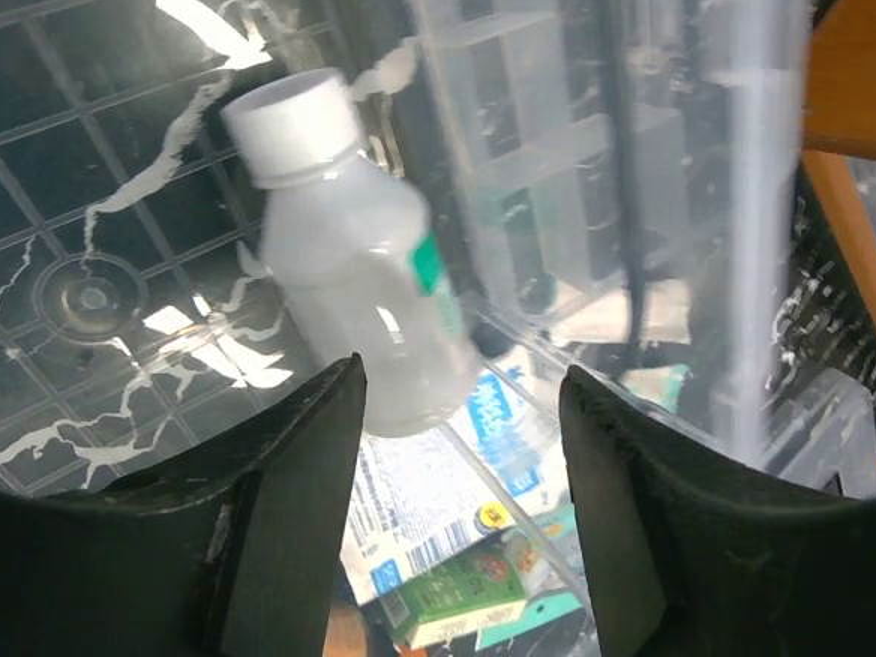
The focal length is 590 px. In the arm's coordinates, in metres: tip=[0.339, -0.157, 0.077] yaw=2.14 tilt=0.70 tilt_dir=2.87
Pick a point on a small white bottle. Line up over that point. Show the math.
Small white bottle: pixel (348, 251)
Spot straight below the gripper: (428, 348)
Gap right in the picture: about -0.019 m
Gap up in the picture: about 0.030 m
Picture right, in the arm's axes = (cos(yaw), sin(yaw)) = (cos(2.14), sin(2.14)) = (-0.539, 0.842)
Picture up, in the arm's axes = (-sin(yaw), cos(yaw)) = (-0.842, -0.539)
Move = gap right * picture right + gap up * picture up = -0.019 * (-0.539, 0.842) + 0.030 * (-0.842, -0.539) = (-0.015, -0.032) m
New position = tip + move = (0.339, -0.157) + (-0.015, -0.032) = (0.324, -0.189) m
Distance to move = sqrt((-0.015)^2 + (-0.032)^2) = 0.035 m
Already lined up (within 0.02 m)? 0.035 >= 0.02, so no
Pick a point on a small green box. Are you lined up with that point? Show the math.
Small green box: pixel (471, 593)
Spot straight below the gripper: (428, 348)
Gap right in the picture: about 0.028 m
Gap up in the picture: about -0.137 m
Picture right, in the arm's axes = (cos(yaw), sin(yaw)) = (cos(2.14), sin(2.14)) = (-0.539, 0.842)
Picture up, in the arm's axes = (-sin(yaw), cos(yaw)) = (-0.842, -0.539)
Move = gap right * picture right + gap up * picture up = 0.028 * (-0.539, 0.842) + (-0.137) * (-0.842, -0.539) = (0.100, 0.097) m
New position = tip + move = (0.339, -0.157) + (0.100, 0.097) = (0.439, -0.060) m
Distance to move = sqrt(0.100^2 + 0.097^2) = 0.139 m
Lined up (within 0.02 m)? 0.139 >= 0.02, so no
